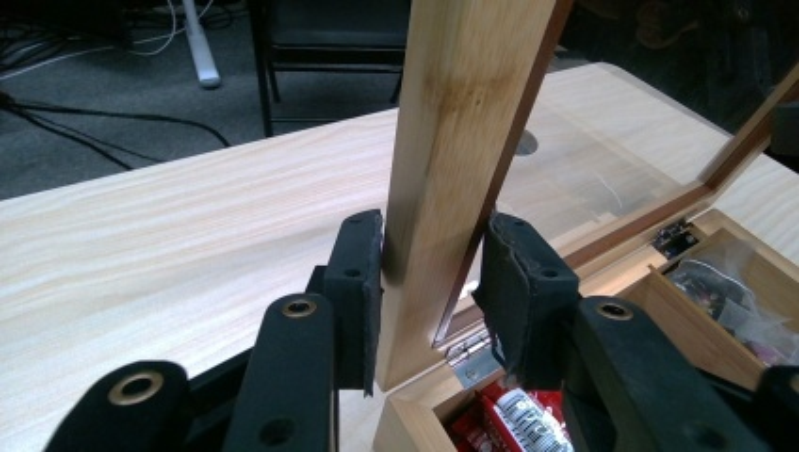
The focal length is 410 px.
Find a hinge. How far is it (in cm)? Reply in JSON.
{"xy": [675, 240], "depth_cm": 22.3}
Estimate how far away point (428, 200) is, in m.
0.082
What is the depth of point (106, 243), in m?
0.262
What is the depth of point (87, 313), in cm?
23.1
